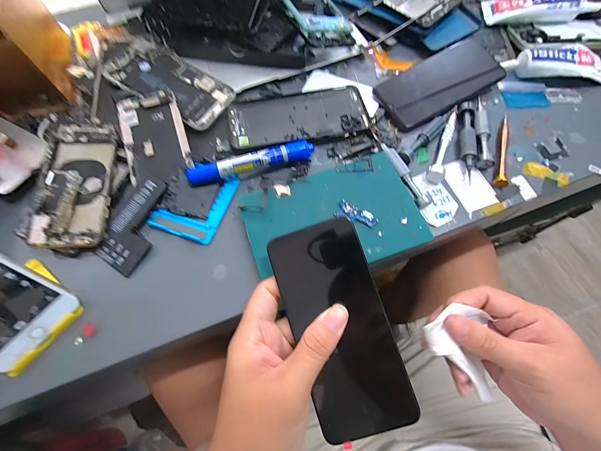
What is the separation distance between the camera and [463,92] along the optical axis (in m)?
0.33

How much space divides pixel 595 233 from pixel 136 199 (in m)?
1.46

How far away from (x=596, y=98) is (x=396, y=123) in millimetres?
255

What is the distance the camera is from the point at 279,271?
22.6 centimetres

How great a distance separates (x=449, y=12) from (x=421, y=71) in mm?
97

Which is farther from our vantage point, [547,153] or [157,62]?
[157,62]

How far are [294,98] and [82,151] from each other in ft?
0.81

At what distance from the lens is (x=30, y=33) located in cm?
30.8

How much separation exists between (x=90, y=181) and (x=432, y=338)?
36.3 centimetres

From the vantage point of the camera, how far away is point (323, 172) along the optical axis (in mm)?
292

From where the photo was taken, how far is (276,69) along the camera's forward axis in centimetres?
35.5

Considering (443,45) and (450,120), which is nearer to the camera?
(450,120)

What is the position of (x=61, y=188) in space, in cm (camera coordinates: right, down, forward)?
(-24.2, -3.8, 27.9)

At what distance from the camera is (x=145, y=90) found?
32.4 cm

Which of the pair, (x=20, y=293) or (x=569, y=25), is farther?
(x=569, y=25)

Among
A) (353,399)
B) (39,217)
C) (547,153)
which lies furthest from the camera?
(547,153)

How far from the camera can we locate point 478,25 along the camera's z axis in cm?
36.6

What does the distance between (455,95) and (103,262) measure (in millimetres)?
429

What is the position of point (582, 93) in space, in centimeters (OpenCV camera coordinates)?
(35.0, -16.4, 34.2)

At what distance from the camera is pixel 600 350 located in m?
0.87

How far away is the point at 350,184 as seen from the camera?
0.930ft

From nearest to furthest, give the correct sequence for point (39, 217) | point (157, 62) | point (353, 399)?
point (353, 399)
point (39, 217)
point (157, 62)

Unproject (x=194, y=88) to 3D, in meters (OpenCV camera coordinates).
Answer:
(-0.129, -0.168, 0.337)
